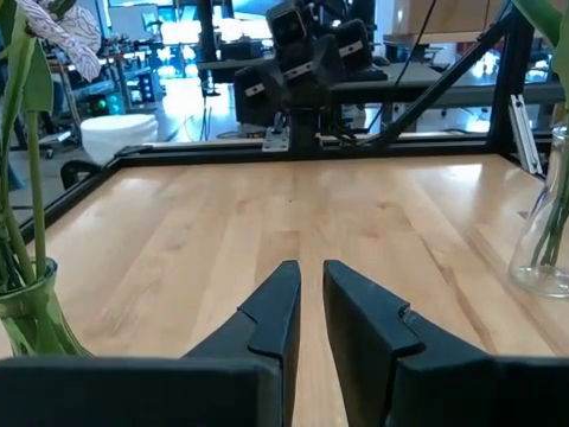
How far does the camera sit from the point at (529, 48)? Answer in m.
~0.647 m.
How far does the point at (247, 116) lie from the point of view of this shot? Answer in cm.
~56.1 cm.
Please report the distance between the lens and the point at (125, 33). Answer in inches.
~178.4 in.
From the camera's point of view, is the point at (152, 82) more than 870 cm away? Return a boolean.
False
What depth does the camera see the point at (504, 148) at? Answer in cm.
~73.2 cm.
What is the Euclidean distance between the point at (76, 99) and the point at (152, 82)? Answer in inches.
~38.2 in.
